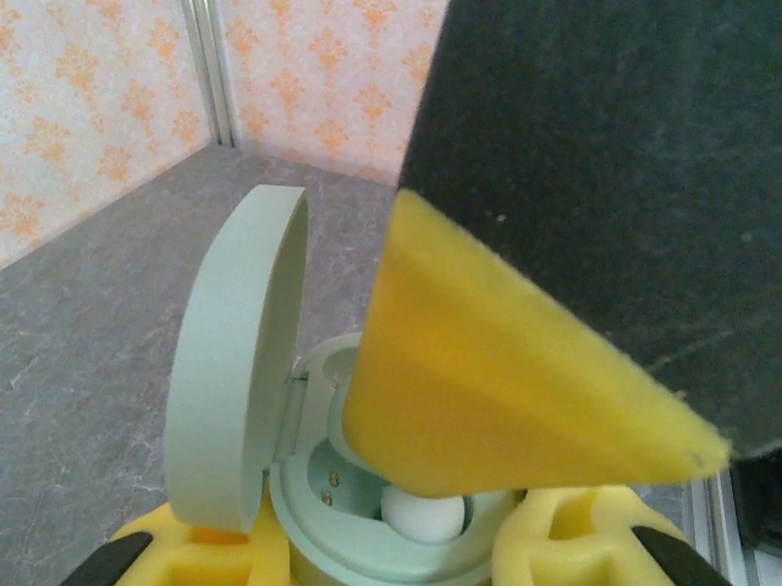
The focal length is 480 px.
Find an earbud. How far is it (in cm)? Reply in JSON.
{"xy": [430, 521], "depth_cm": 6.5}
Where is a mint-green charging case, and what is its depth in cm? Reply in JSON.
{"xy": [242, 442], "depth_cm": 5.5}
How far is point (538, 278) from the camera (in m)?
0.04
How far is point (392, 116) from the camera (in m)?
0.70
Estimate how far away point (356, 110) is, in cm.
71.4
